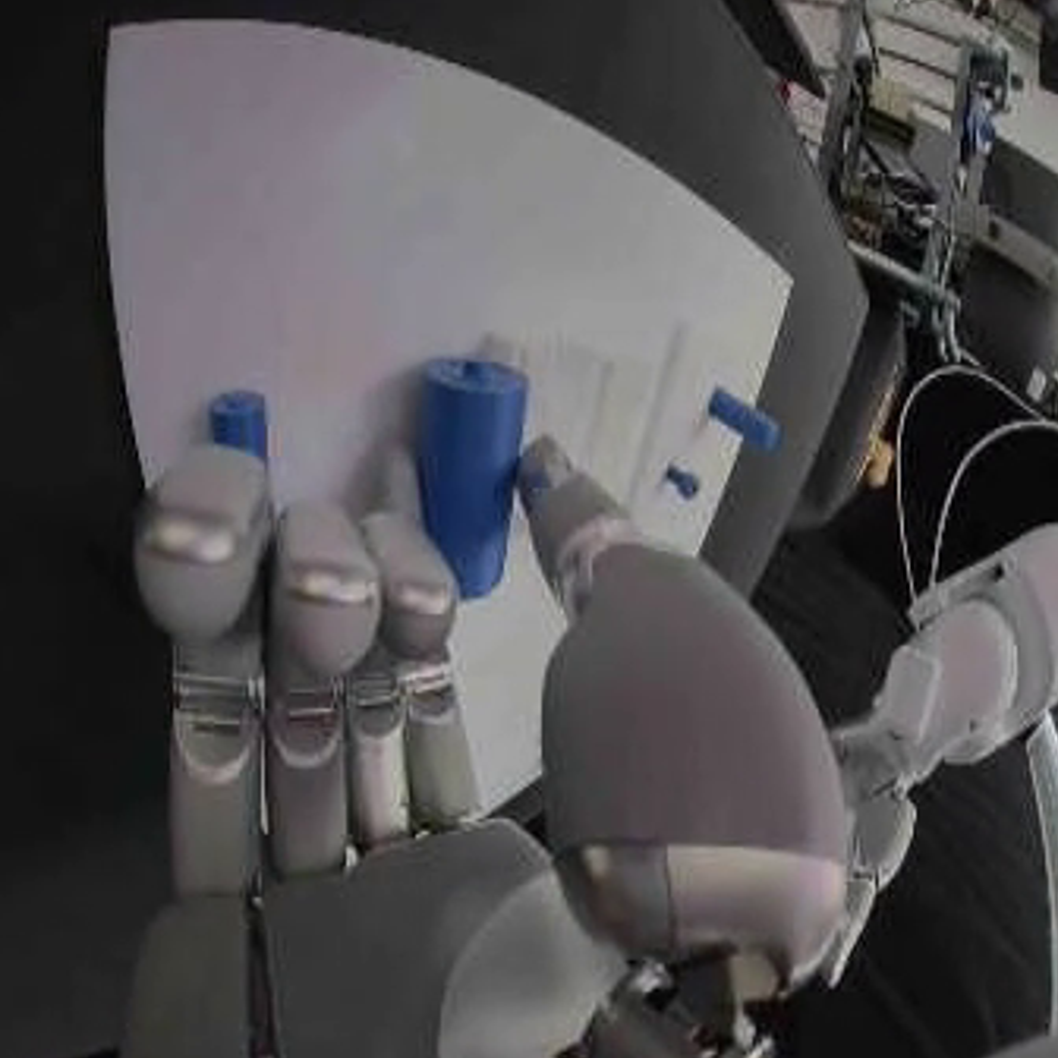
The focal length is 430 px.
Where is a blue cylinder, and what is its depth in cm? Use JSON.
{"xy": [473, 410], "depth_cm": 10.9}
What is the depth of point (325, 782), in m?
0.085
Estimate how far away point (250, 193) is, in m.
0.075
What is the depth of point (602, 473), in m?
0.203
